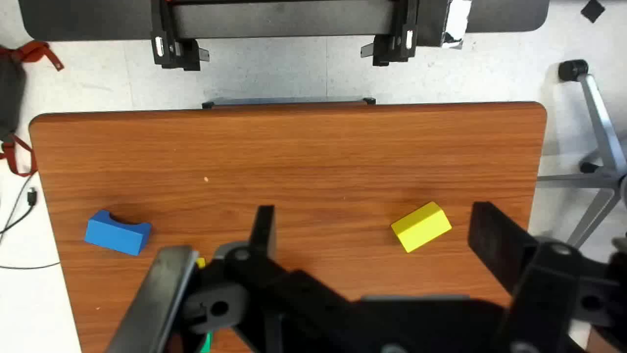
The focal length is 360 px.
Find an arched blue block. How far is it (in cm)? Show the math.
Position in the image: (117, 234)
Endpoints: (112, 250), (121, 220)
Span in pixels = √((121 - 112)² + (250 - 220)²) = 31 px
Actual span ≈ 3.5 cm
Depth = focal length · actual span / span in pixels = 360 · 3.5 / 31 = 40.6 cm
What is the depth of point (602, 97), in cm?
119.3
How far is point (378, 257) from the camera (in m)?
0.466
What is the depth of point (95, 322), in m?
0.468
